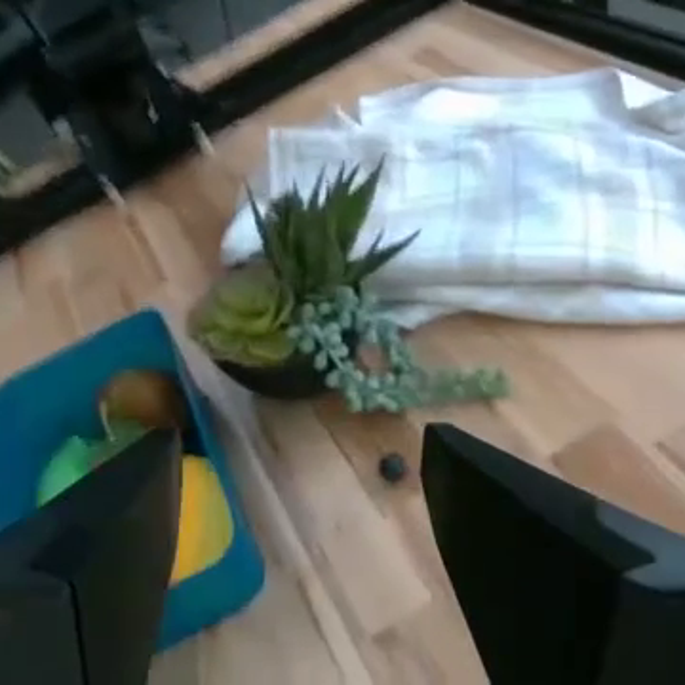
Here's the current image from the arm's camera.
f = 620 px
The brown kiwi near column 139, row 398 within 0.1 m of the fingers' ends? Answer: no
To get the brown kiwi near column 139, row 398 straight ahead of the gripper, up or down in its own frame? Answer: down
